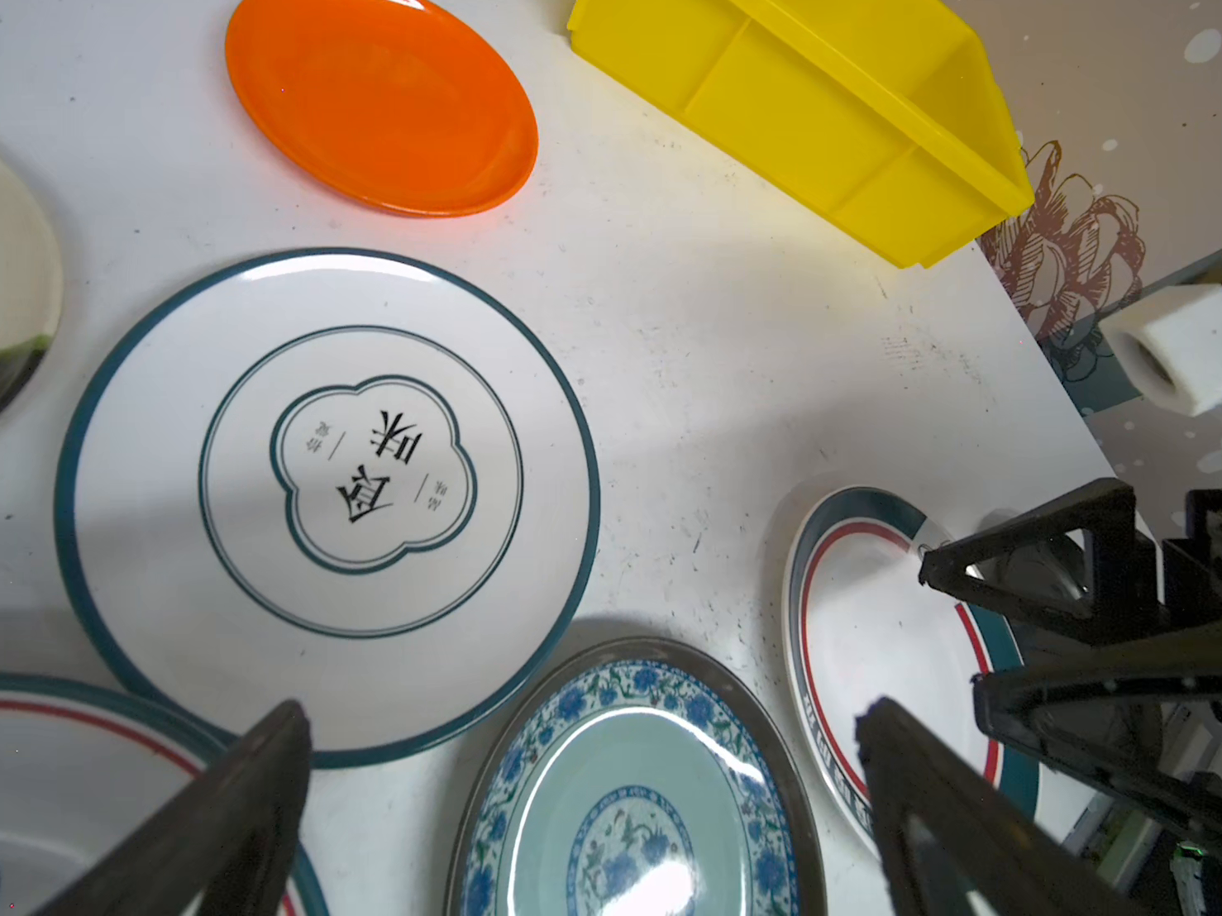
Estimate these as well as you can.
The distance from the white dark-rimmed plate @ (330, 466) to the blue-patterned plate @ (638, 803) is 7 inches.
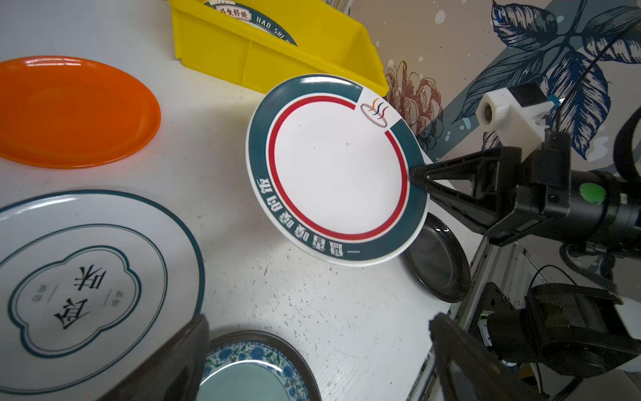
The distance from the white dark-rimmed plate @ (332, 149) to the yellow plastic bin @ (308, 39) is 17 inches.
